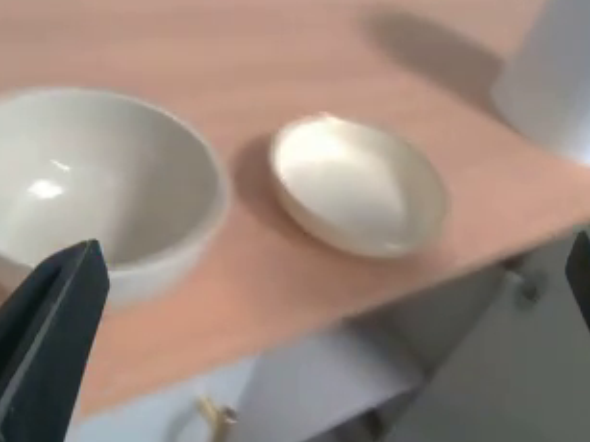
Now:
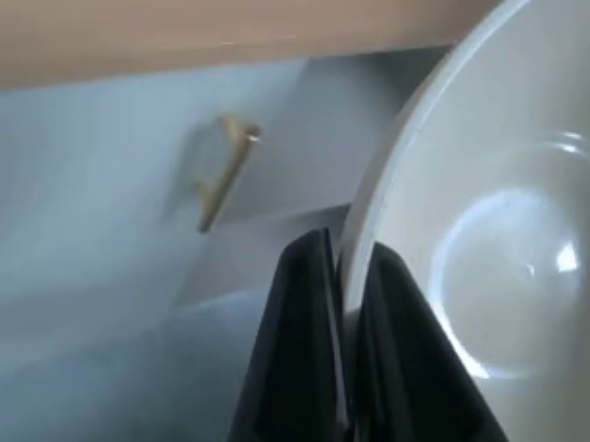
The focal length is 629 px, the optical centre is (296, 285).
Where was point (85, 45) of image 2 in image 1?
[79, 392]
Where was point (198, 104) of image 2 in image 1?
[175, 402]
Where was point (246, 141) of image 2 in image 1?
[224, 422]
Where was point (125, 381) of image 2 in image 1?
out of view
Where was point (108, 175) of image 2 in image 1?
out of view
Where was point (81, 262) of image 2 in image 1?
out of view
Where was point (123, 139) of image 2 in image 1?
out of view
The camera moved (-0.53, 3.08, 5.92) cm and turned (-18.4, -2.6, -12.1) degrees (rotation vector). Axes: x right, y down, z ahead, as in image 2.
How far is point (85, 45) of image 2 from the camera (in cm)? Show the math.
Match in image 1: (79, 392)
Lens distortion: small
With the camera's turn undone = (79, 392) rotated by (18.4, 2.6, 12.1) degrees = (113, 145)
Disparity in y = 145 - 45 = 100 px
Pixels from centre = 145 - 285 = -140 px
Depth = (focal length × move down - pixels from centre × move ahead) / disparity = (629 × 3.08 - (-140) × 5.92) / 100 = (1937.32 - (-828.8)) / 100 = 2766.12 / 100 = 27.7 cm
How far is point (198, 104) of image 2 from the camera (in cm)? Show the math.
Match in image 1: (175, 402)
Lens distortion: small
With the camera's turn undone = (175, 402) rotated by (18.4, 2.6, 12.1) degrees = (204, 175)
Disparity in y = 175 - 104 = 71 px
Pixels from centre = 175 - 285 = -110 px
Depth = (focal length × move down - pixels from centre × move ahead) / disparity = (629 × 3.08 - (-110) × 5.92) / 71 = (1937.32 - (-651.2)) / 71 = 2588.52 / 71 = 36.5 cm
